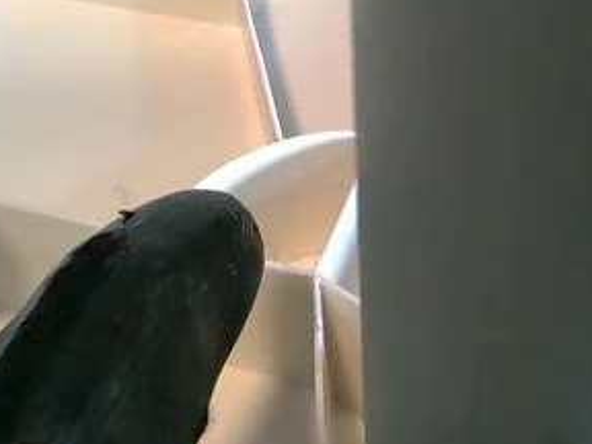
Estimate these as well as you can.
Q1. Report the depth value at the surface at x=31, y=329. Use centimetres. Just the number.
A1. 7.3

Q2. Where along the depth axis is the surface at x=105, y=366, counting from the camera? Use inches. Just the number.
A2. 2.8

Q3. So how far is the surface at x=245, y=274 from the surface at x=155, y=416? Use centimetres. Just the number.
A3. 2.4

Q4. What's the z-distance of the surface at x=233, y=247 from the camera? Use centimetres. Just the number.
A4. 9.1

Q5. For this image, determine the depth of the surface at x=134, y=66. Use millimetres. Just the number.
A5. 219

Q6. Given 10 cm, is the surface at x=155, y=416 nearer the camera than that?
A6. yes

